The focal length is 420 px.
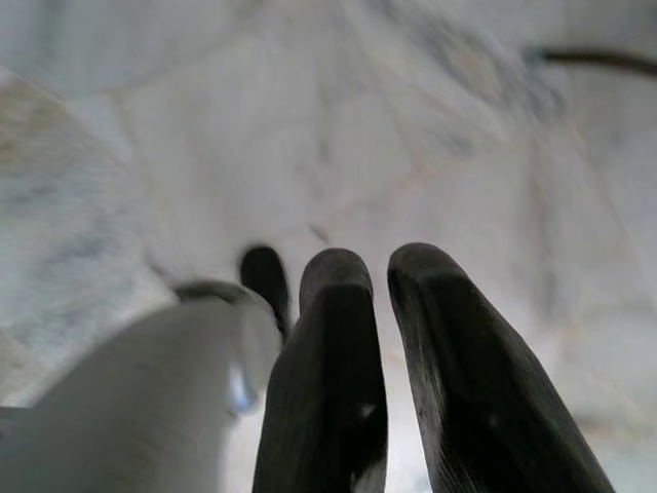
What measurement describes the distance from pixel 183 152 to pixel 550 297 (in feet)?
2.011

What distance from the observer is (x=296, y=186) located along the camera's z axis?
634mm

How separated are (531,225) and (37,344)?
2.577 ft

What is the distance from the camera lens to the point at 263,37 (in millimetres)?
631

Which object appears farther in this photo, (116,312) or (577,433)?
(116,312)

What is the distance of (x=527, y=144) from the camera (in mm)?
641

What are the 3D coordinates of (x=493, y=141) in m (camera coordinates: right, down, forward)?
(0.255, -0.157, 0.639)

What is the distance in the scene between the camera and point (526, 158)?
0.641 metres

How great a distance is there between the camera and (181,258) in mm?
633

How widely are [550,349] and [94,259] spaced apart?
72.2 cm

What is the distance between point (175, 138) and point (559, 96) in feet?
1.976

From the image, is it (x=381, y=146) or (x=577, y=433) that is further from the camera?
(x=381, y=146)

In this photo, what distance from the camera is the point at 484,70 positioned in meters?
0.638

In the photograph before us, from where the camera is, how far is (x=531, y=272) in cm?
64.6

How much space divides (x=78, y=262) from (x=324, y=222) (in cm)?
38.1

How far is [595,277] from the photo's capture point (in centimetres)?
65.0

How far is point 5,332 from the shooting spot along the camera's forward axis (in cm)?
63.5

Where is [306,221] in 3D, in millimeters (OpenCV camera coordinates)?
(-33, -33, 635)

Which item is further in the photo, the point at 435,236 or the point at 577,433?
the point at 435,236

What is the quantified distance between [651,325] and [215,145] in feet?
2.427

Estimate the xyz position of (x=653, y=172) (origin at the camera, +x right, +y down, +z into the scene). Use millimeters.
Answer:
(519, -113, 657)
